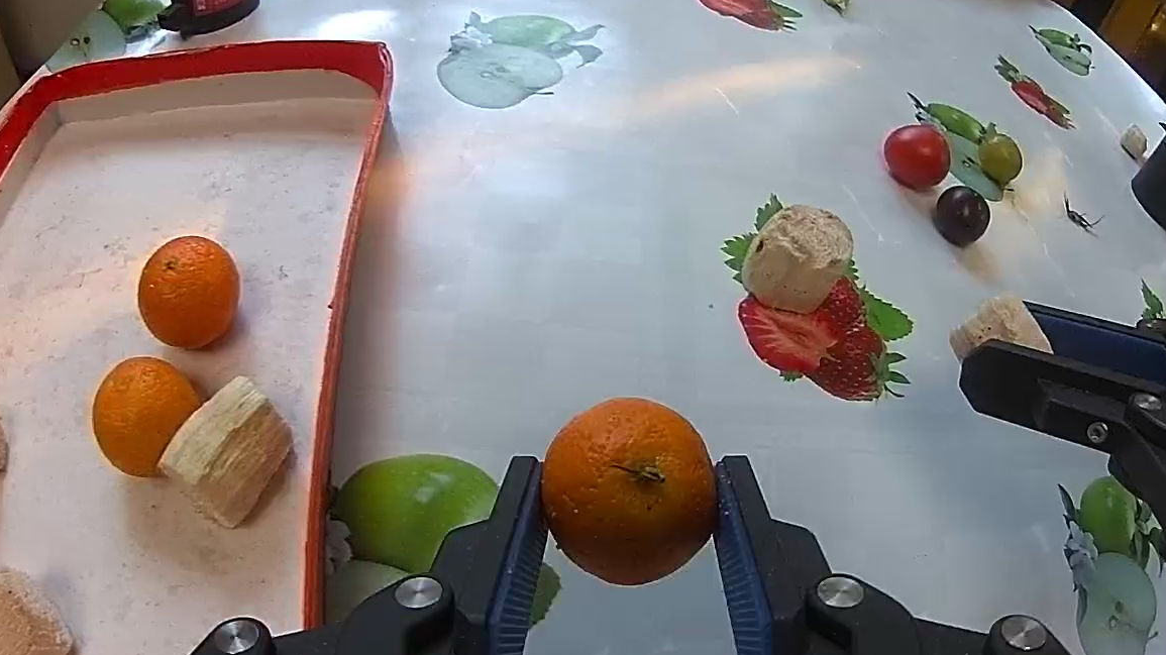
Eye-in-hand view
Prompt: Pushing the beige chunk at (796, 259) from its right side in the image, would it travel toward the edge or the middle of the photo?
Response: the middle

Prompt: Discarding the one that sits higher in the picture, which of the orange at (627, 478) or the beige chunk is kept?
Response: the orange

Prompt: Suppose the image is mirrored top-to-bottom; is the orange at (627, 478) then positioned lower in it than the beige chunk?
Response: no

